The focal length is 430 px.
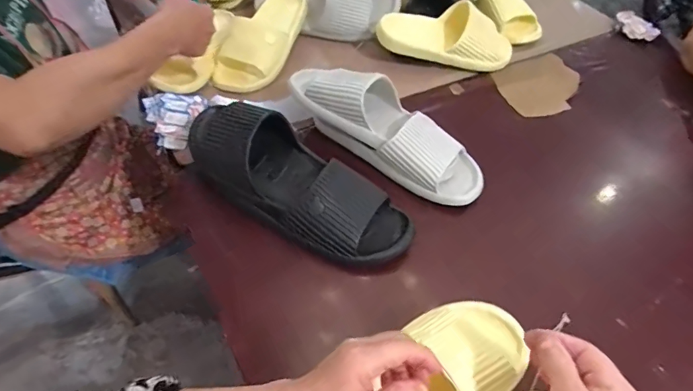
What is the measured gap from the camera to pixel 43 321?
1.262m

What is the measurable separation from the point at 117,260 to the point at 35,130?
1.411 feet

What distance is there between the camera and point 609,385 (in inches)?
12.55

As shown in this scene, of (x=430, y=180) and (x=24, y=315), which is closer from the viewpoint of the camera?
(x=430, y=180)

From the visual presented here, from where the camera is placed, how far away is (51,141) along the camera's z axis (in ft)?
1.634

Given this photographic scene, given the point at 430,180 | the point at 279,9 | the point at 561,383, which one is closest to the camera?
the point at 561,383

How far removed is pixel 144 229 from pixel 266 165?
442 millimetres

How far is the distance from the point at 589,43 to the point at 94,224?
1071mm

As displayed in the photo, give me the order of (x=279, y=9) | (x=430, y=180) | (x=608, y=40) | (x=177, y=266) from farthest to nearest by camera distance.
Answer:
(x=177, y=266), (x=608, y=40), (x=279, y=9), (x=430, y=180)

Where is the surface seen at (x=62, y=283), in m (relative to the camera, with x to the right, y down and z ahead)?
(-0.864, 0.267, 1.272)

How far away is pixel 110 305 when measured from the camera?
1217 millimetres

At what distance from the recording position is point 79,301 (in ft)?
4.216

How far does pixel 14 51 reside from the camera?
0.629 meters

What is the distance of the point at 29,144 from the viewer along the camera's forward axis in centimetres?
48.6

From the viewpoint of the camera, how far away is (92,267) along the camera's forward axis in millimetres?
845

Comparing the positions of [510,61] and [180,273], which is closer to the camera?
[510,61]

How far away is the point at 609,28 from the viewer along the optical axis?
3.130 feet

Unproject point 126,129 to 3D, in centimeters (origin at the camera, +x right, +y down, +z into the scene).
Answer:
(-51.1, -15.3, 98.0)

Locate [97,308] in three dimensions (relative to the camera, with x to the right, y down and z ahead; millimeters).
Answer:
(-726, 329, 1223)

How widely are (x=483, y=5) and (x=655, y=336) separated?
2.201 feet

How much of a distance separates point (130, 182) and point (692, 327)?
97.3 cm

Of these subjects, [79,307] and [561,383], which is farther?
[79,307]

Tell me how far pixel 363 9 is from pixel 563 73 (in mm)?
401
